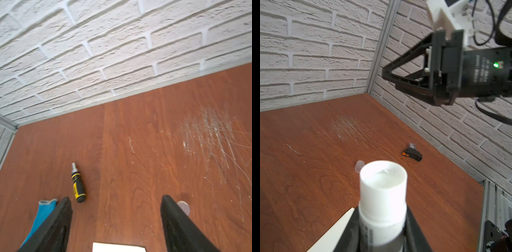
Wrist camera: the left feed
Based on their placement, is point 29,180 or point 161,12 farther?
point 29,180

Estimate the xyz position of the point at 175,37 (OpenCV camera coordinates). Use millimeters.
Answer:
(135, -230, 400)

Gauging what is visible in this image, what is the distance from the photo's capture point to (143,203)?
0.347m

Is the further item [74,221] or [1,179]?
[1,179]

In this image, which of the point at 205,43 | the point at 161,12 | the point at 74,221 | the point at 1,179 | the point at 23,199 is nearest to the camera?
the point at 161,12

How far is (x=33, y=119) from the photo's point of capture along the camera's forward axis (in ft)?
2.312

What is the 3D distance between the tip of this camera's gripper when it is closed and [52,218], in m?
0.038

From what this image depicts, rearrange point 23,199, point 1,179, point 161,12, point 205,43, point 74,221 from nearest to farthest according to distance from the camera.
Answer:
point 161,12 → point 74,221 → point 205,43 → point 23,199 → point 1,179

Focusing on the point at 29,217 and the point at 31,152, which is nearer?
the point at 29,217

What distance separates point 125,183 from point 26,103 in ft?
1.843

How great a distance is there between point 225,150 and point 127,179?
24.2 centimetres

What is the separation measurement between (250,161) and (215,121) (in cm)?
10.7

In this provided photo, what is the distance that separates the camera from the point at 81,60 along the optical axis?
0.448 m

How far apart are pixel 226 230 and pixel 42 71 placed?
634mm

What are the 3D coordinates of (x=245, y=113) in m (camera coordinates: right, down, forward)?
(0.286, -0.028, 0.363)

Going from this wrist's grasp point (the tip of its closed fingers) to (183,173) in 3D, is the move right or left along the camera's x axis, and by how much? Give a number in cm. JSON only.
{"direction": "right", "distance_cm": 14.2}

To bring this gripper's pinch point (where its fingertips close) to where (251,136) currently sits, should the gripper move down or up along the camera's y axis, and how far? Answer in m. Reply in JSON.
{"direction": "up", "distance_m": 0.028}

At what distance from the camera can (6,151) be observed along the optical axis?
700mm

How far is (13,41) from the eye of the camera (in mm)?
390

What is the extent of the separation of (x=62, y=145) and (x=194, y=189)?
44.8cm

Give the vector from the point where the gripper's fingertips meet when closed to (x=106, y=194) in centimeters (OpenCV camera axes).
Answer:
(-4.7, 12.7, 29.1)

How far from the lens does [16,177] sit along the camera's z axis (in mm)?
537

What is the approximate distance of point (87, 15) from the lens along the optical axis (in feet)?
1.140

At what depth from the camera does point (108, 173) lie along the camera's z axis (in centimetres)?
41.2

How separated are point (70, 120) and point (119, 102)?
0.220 metres

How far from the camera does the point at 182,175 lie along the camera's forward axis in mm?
347

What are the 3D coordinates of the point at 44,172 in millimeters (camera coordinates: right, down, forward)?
(-298, 159, 498)
